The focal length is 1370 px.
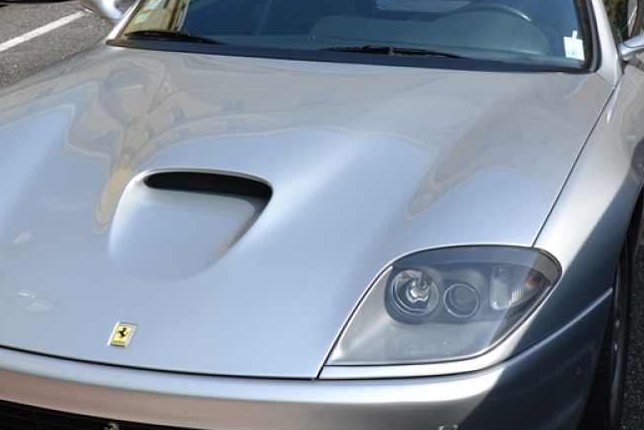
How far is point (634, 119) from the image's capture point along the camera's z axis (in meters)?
4.23

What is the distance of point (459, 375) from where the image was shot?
3.03 m

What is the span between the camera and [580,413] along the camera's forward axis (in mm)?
3430

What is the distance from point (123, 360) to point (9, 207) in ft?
2.18

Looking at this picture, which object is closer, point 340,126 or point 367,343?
point 367,343

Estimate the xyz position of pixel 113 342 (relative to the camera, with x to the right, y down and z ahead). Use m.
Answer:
(-0.47, 0.29, 3.07)

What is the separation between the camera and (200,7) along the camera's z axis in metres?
4.76

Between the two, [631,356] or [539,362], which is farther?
[631,356]

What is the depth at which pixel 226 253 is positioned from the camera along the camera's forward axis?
3223 mm

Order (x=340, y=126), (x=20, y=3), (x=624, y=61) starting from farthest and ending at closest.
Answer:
(x=20, y=3) > (x=624, y=61) > (x=340, y=126)

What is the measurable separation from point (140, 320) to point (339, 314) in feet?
1.48

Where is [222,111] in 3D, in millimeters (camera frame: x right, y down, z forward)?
(-280, -293, 3852)

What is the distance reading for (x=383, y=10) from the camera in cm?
457

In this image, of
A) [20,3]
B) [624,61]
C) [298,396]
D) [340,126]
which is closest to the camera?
[298,396]

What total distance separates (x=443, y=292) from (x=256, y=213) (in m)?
0.52

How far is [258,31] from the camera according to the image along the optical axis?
457cm

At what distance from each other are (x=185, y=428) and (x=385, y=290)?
21.4 inches

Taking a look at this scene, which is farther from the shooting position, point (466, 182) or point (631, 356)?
point (631, 356)

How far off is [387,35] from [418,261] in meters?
1.47

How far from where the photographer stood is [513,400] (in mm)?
3119

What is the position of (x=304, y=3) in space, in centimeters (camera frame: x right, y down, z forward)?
(-6, -72, 464)

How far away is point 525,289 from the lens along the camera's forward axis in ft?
10.4

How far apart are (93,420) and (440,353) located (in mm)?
806
